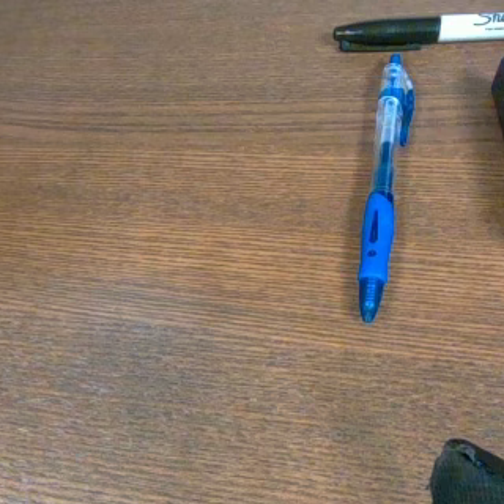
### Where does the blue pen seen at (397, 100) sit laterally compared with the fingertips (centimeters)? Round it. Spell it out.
Ten centimetres right

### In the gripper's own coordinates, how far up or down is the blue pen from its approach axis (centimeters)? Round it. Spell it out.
Five centimetres up

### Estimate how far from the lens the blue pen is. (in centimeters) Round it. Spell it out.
Twenty-three centimetres

